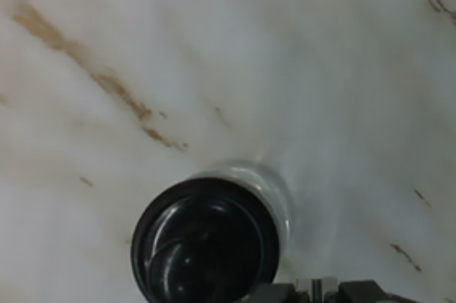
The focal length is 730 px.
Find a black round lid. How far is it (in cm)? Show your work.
Location: (205, 237)
Edges: (132, 269), (271, 217)
Size in pixels = sqrt((271 - 132)**2 + (269 - 217)**2) = 148 px
Physical size ~ 6.3 cm
Distance from the camera = focal length * physical size / size in pixels = 730 * 6.3 / 148 = 31.1 cm
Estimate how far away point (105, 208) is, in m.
0.430
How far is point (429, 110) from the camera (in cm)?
43.3
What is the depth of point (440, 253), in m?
0.430
